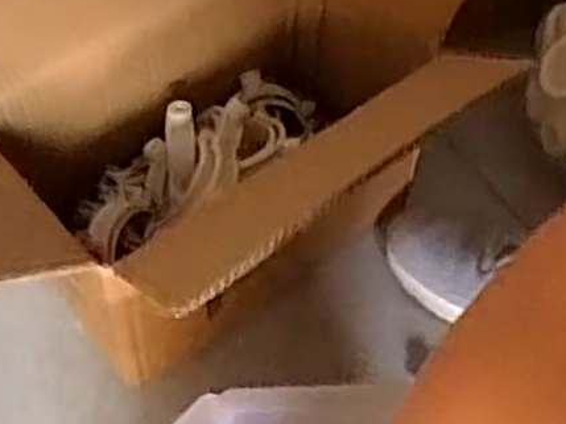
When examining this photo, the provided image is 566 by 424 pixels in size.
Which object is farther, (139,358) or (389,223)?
(389,223)

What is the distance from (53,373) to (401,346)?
11.43 inches

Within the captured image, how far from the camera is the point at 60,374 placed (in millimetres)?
749

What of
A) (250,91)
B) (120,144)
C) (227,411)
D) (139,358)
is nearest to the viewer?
(227,411)

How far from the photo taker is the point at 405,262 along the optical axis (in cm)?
80.6

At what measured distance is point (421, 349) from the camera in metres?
0.806

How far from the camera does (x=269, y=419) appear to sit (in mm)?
533

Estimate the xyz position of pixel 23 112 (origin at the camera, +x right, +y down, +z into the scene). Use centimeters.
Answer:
(-20.7, -7.9, 73.2)

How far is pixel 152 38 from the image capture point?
769 millimetres

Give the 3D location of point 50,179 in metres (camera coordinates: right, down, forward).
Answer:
(-0.200, -0.028, 0.795)

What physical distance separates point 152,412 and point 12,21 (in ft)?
1.073

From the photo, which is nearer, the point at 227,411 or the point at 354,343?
the point at 227,411

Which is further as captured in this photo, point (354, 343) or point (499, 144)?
point (499, 144)

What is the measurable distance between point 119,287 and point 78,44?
0.768 ft

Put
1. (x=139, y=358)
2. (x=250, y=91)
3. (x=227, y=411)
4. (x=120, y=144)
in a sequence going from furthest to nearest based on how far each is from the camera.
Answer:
1. (x=250, y=91)
2. (x=120, y=144)
3. (x=139, y=358)
4. (x=227, y=411)

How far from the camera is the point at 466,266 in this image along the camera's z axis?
2.541 ft

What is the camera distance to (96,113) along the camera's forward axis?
76.2cm

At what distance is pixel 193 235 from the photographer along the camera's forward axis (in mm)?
596

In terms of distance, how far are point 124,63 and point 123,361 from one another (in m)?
0.241

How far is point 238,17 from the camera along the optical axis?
79.4cm

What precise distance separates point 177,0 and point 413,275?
0.308 metres

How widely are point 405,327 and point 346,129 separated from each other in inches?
8.35

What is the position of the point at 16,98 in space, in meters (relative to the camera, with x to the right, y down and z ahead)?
(-0.211, -0.090, 0.725)
